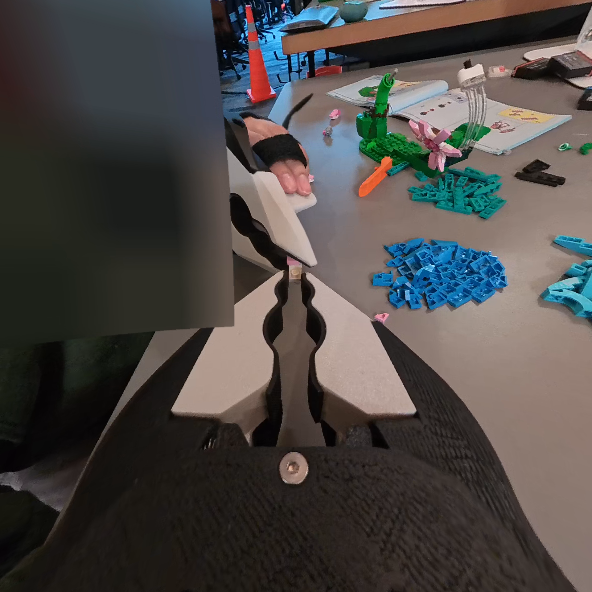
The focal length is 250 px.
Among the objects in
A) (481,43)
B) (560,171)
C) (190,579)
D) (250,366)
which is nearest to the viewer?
(190,579)

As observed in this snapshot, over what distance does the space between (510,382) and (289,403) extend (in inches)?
5.40

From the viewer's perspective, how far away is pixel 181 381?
2.85 inches

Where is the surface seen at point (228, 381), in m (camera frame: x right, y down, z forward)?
(-0.020, 0.025, 0.073)

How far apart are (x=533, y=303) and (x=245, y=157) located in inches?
8.80

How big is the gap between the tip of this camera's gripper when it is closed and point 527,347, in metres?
0.159

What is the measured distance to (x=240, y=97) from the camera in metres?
3.082

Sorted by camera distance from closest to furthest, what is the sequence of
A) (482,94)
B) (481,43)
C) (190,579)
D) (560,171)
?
1. (190,579)
2. (482,94)
3. (560,171)
4. (481,43)

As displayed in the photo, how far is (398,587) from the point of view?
3.7cm

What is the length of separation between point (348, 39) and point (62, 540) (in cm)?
81.2

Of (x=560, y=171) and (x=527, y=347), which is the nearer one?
(x=527, y=347)

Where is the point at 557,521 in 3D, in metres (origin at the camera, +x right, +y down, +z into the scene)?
(0.121, 0.104, 0.115)

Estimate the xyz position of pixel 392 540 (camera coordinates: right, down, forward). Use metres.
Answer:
(0.016, 0.040, 0.041)

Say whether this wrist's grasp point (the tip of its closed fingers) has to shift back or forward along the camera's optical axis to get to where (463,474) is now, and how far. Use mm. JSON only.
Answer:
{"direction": "back", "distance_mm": 101}

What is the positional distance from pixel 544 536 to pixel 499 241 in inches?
7.93

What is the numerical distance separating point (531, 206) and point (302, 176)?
0.229 meters

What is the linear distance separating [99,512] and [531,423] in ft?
0.636

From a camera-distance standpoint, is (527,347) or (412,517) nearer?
(412,517)

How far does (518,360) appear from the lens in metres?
0.159

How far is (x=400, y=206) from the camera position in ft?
0.880

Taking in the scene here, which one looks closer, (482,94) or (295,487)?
(295,487)

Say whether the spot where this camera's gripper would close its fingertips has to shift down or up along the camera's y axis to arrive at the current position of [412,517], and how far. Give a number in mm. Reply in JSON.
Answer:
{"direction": "down", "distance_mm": 52}

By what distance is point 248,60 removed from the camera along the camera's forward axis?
145.44 inches

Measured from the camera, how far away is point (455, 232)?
23.4 centimetres

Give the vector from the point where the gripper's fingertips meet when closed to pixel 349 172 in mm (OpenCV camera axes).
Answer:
(71, -148, 172)

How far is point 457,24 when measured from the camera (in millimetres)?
515

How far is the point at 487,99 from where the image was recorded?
385 millimetres
